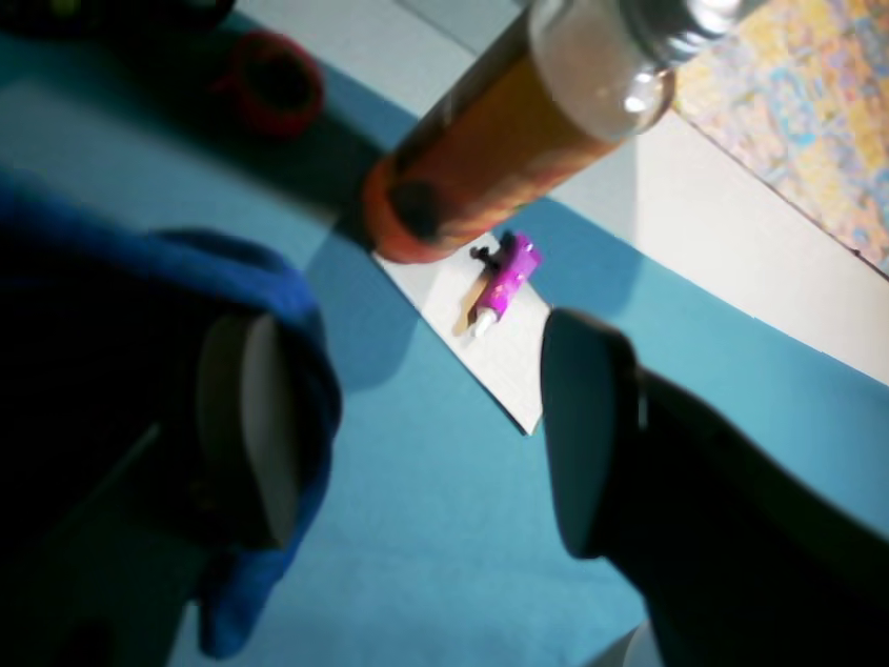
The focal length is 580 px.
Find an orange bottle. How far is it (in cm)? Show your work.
Position in the image: (502, 137)
Opposite edges: (488, 47), (601, 159)
Apparent span = √((601 - 488)² + (159 - 47)²) = 159 px
Actual span ≈ 6.0 cm
Distance from the camera = focal length × actual span / apparent span = 580 × 6.0 / 159 = 21.9 cm
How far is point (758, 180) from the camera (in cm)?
57.3
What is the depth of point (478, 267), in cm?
34.5
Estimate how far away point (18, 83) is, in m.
0.235
